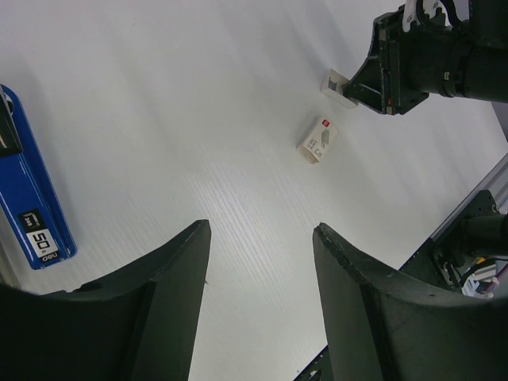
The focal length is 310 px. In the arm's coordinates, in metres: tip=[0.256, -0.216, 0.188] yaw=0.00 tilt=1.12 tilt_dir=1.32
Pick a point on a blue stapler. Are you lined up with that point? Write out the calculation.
Blue stapler: at (31, 202)
Where the gripper would land if lowered vertically: (181, 241)
Gap right in the picture ≈ -0.117 m
Gap up in the picture ≈ 0.023 m
Picture right, in the arm's axes = (cos(yaw), sin(yaw)) = (cos(0.00), sin(0.00)) = (1.000, 0.000)
Picture up, in the arm's axes = (-sin(yaw), cos(yaw)) = (0.000, 1.000)
Move = gap right × picture right + gap up × picture up = -0.117 × (1.000, 0.000) + 0.023 × (0.000, 1.000) = (-0.117, 0.023) m
New position = tip + move = (0.256, -0.216) + (-0.117, 0.023) = (0.139, -0.193) m
Distance to move = √((-0.117)² + 0.023²) = 0.119 m
Lined up (within 0.02 m)? 0.119 ≥ 0.02, so no
